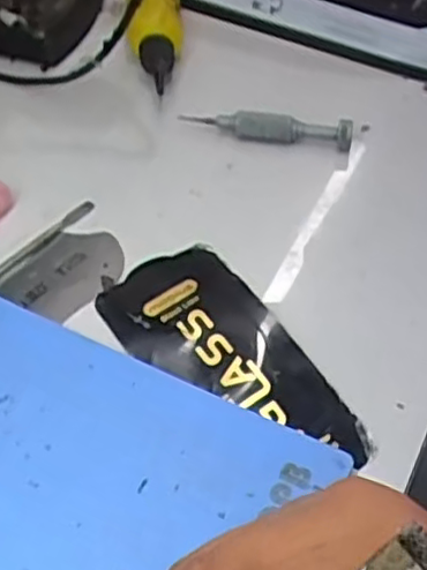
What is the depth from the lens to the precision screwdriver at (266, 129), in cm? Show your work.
Edges: (180, 117), (353, 137)
Physical size parallel to the image plane ≈ 11.1 cm
Apparent size = √((353 − 180)² + (137 − 117)²) = 174 px
Focal length ≈ 750 px
Distance from the camera = focal length × physical size / apparent size = 750 × 11.1 / 174 = 47.8 cm
